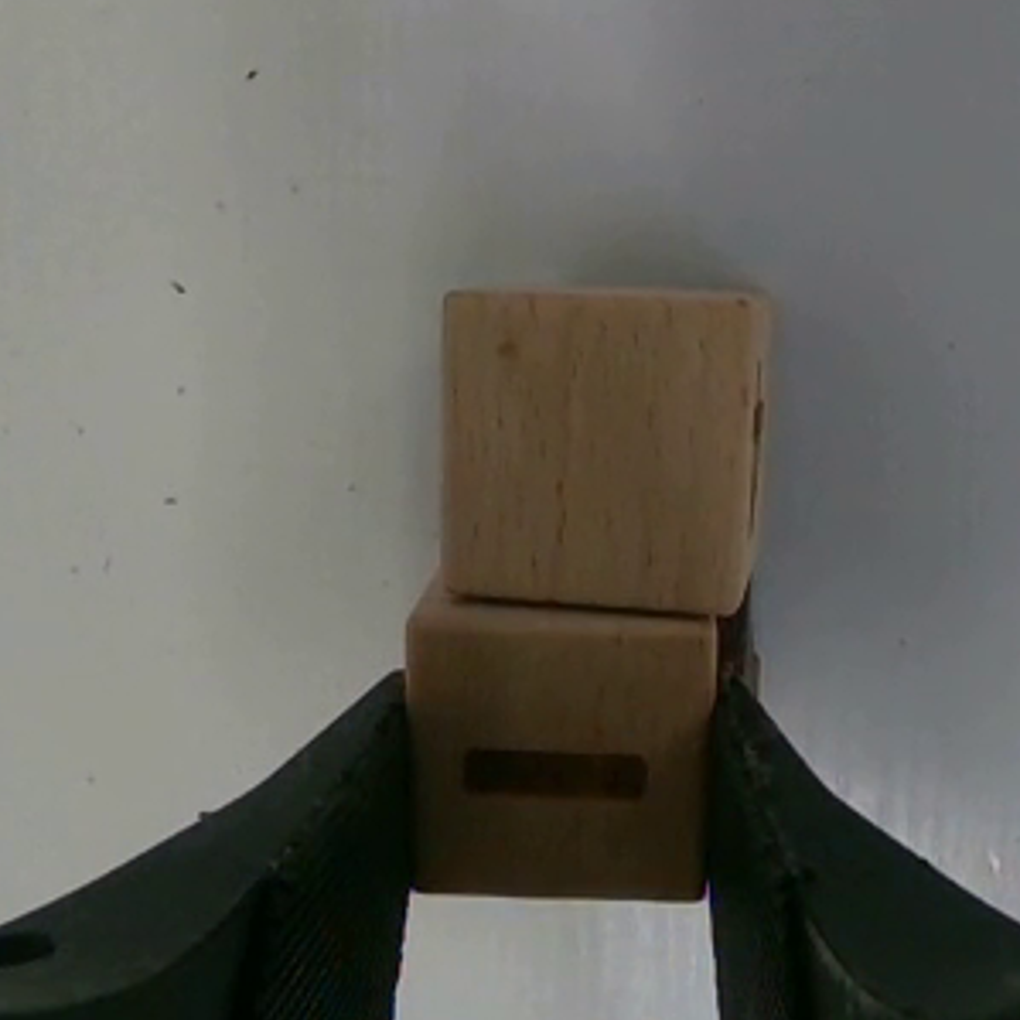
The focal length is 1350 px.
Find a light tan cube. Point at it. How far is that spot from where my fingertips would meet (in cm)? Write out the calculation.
Where the fingertips would meet: at (559, 701), depth ~ 14.9 cm
Light tan cube: at (557, 786), depth ~ 13.4 cm
Forward = object depth - fingertip depth = 13.4 - 14.9 = -1.5 cm
Right of the fingertips ~ 0.0 cm
Down from the fingertips ~ 0.7 cm
Total distance = sqrt(forward**2 + right**2 + down**2) = sqrt((-1.5)**2 + 0.0**2 + 0.7**2) = 1.7 cm
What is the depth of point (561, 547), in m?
0.129
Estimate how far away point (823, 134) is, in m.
0.173
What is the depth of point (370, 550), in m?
0.196
